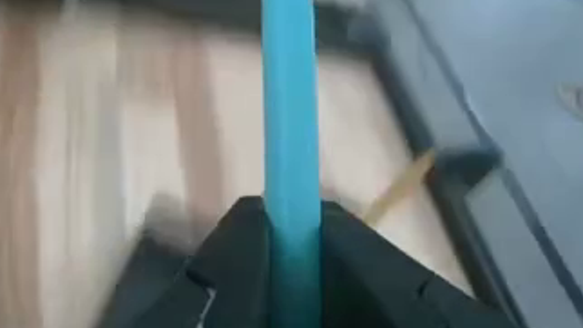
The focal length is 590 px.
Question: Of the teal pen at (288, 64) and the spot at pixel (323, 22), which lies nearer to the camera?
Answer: teal pen at (288, 64)

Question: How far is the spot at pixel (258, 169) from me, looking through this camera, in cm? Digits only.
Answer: 45.1

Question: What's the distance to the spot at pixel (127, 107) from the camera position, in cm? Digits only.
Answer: 42.9

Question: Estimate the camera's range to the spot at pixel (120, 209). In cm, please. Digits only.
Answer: 37.3

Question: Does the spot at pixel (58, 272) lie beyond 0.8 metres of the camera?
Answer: no

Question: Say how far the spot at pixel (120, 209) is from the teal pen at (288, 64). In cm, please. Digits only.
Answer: 29.8

